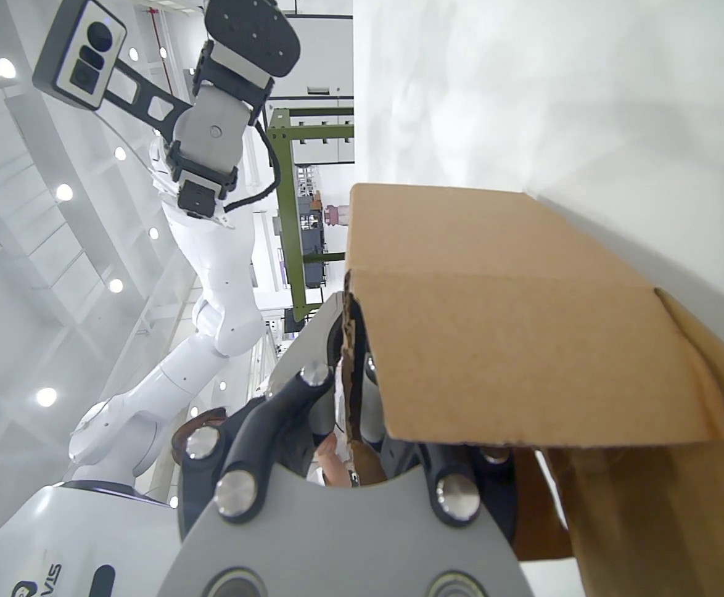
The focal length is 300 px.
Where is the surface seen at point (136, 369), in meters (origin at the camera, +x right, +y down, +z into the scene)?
(-3.565, 1.121, 4.596)

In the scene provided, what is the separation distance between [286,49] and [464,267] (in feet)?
0.62

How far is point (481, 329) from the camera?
61 mm

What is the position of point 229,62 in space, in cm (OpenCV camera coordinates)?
(-8.5, -15.1, 17.6)

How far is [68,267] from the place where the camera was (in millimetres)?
3853

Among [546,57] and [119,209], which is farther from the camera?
[119,209]

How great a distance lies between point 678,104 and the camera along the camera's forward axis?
0.219 ft

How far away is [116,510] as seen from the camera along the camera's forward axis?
0.38 meters

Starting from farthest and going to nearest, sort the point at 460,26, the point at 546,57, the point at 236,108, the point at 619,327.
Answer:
the point at 236,108
the point at 460,26
the point at 546,57
the point at 619,327

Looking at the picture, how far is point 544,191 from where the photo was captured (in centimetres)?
12.0

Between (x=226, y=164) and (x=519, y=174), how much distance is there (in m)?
0.19

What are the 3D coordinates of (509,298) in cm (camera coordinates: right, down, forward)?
(3.4, 0.0, 6.7)

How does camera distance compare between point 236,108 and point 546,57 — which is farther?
point 236,108

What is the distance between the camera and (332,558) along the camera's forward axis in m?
0.05

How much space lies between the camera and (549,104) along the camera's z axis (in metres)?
0.11

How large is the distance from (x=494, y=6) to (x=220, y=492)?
212 mm

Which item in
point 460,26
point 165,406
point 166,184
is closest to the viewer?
point 460,26

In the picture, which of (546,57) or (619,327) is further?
(546,57)

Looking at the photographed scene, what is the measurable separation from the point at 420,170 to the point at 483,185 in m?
0.10

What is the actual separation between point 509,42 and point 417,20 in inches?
4.93

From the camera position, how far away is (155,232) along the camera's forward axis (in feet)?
17.04

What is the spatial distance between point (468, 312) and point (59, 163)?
18.882 feet

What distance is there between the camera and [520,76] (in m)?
0.12
